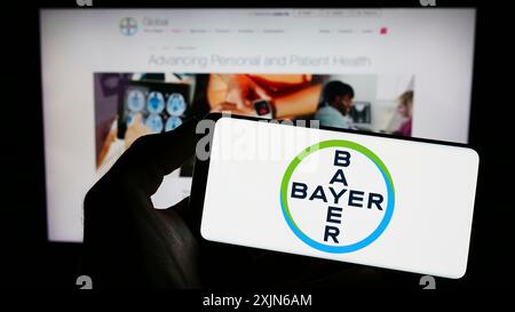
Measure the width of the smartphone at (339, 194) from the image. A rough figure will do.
About 7 cm
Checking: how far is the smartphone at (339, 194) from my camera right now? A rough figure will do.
About 28 cm
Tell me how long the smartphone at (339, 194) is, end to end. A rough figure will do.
About 16 cm
